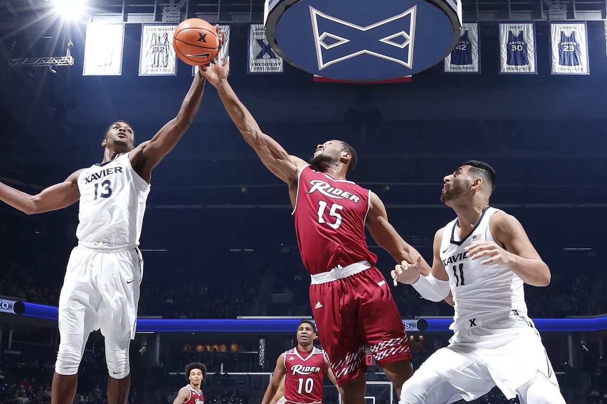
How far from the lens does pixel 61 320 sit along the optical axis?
19.9ft

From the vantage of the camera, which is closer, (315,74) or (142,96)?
(315,74)

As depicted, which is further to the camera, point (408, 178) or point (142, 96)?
point (408, 178)

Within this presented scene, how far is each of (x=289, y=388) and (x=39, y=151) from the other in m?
16.4

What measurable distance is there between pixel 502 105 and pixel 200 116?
302 inches

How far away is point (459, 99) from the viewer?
65.0 feet

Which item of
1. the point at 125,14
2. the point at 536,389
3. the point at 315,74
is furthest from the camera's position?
the point at 125,14

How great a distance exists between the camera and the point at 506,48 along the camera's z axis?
53.2ft

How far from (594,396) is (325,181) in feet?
79.9

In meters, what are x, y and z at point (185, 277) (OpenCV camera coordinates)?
(-4.40, 2.83, 31.64)

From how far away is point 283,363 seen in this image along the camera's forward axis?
9.78m

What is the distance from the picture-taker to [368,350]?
5.10 metres

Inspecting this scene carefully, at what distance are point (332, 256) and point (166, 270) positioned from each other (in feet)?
89.0

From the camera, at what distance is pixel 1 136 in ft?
81.6

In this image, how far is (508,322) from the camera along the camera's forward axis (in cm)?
468

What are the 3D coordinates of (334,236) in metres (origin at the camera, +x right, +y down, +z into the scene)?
(0.19, 0.22, 5.13)

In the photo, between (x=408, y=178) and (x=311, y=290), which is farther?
(x=408, y=178)

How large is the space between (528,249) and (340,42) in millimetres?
8043

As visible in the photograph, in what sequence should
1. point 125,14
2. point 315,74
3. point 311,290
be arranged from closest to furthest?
point 311,290
point 315,74
point 125,14

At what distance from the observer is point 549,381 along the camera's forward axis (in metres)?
4.45

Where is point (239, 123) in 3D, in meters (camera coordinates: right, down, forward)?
(-0.42, -0.52, 5.50)

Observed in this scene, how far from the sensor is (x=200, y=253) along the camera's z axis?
32.2 m

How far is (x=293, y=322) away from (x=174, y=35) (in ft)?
73.6
